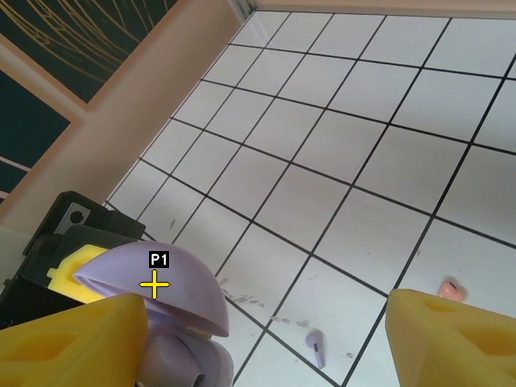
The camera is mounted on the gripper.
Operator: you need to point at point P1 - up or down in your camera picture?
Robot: up
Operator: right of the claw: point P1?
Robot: no
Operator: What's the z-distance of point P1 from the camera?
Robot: about 9 cm
